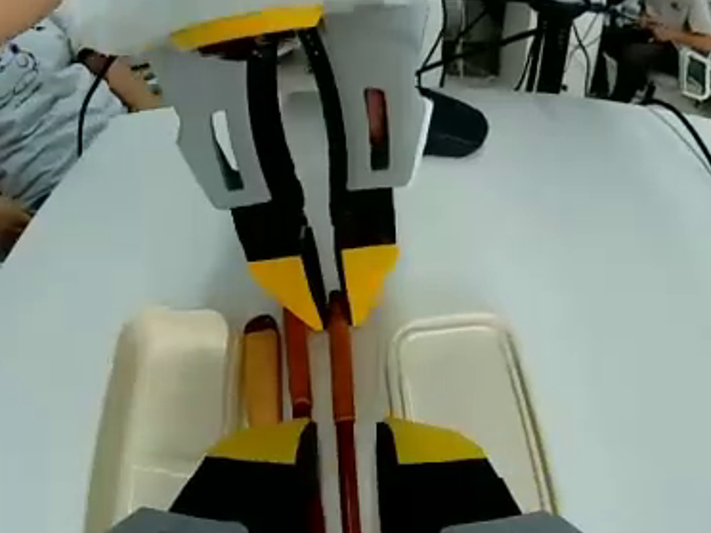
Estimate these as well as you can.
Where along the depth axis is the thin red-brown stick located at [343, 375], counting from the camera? 15.8 centimeters
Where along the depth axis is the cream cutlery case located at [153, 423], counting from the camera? 14.5 centimeters
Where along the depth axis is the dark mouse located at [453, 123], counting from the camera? 26.0 centimeters
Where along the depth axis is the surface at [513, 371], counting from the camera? 15.8 centimeters
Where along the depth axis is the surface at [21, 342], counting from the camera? 16.9 centimeters
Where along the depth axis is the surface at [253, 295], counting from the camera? 19.2 centimeters
